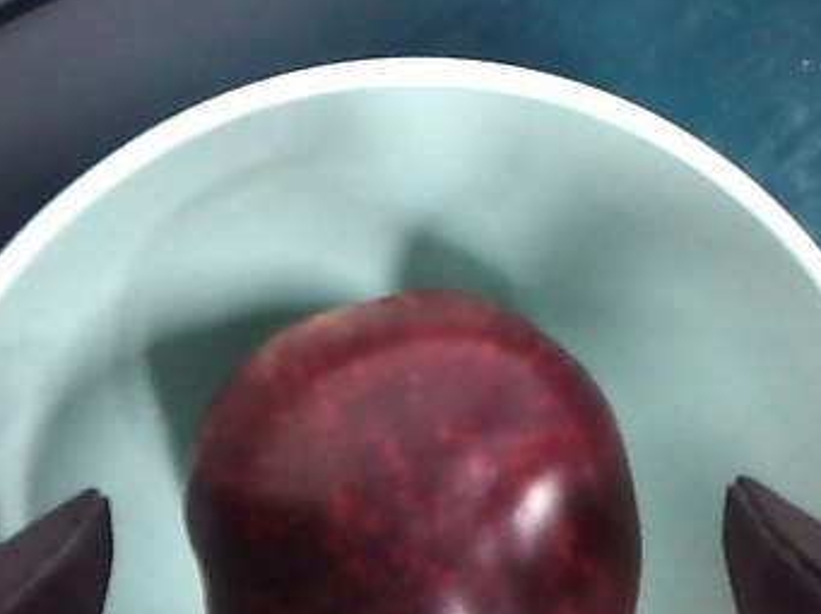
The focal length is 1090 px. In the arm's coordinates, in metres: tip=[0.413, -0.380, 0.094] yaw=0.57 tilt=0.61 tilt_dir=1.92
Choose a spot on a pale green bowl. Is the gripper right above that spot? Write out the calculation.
Pale green bowl: at (766, 302)
Where the gripper would land: (431, 514)
Offset right in the picture: about 0.050 m
Offset up in the picture: about 0.028 m
Picture right, in the arm's axes = (cos(yaw), sin(yaw)) = (cos(0.57), sin(0.57)) = (0.842, 0.540)
Picture up, in the arm's axes = (-sin(yaw), cos(yaw)) = (-0.540, 0.842)
Move = offset right * picture right + offset up * picture up = 0.050 * (0.842, 0.540) + 0.028 * (-0.540, 0.842) = (0.027, 0.051) m
New position = tip + move = (0.413, -0.380) + (0.027, 0.051) = (0.440, -0.329) m
Length of the move = sqrt(0.027^2 + 0.051^2) = 0.058 m
Lined up (within 0.02 m)? 0.058 >= 0.02, so no
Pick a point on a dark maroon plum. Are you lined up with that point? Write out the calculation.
Dark maroon plum: at (417, 533)
Where the gripper would land: (431, 514)
Offset right in the picture: about -0.002 m
Offset up in the picture: about -0.002 m
Picture right, in the arm's axes = (cos(yaw), sin(yaw)) = (cos(0.57), sin(0.57)) = (0.842, 0.540)
Picture up, in the arm's axes = (-sin(yaw), cos(yaw)) = (-0.540, 0.842)
Move = offset right * picture right + offset up * picture up = -0.002 * (0.842, 0.540) + (-0.002) * (-0.540, 0.842) = (-0.001, -0.003) m
New position = tip + move = (0.413, -0.380) + (-0.001, -0.003) = (0.412, -0.383) m
Length of the move = sqrt((-0.001)^2 + (-0.003)^2) = 0.003 m
Lined up (within 0.02 m)? 0.003 < 0.02, so yes
